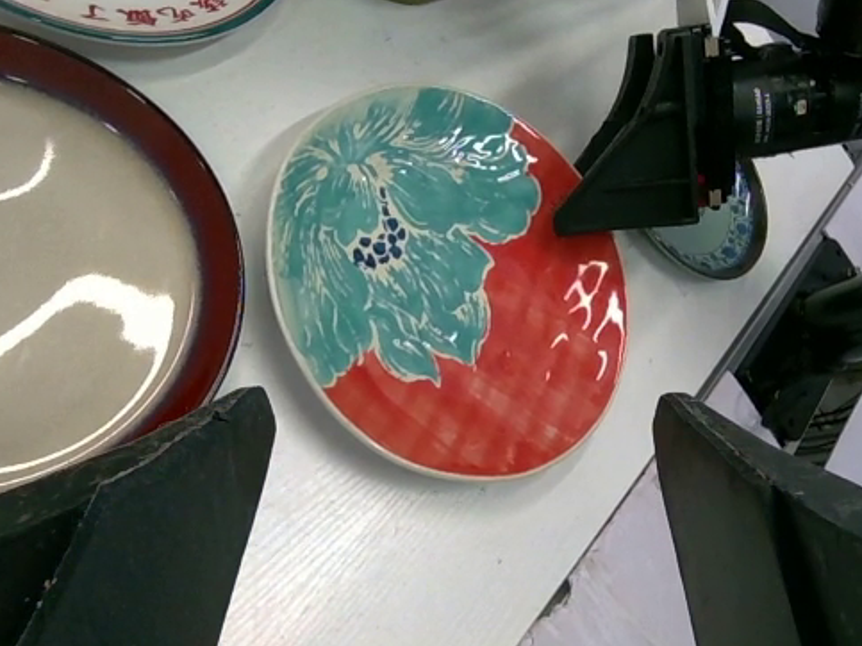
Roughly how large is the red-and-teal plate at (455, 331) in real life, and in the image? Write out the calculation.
Physical size ≈ 21.1 cm
Edges: (348, 102), (545, 466)
Size in the image = √((545 − 348)² + (466 − 102)²) = 414 px
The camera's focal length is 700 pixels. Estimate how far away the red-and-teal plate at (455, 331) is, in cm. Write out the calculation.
Depth = focal length × physical size / size in the image = 700 × 21.1 / 414 = 35.7 cm
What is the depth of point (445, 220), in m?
0.386
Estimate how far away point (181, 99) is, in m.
0.335
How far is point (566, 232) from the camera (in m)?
0.406
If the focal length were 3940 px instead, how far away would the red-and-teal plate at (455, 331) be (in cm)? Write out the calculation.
Depth = focal length × physical size / size in the image = 3940 × 21.1 / 414 = 200.8 cm
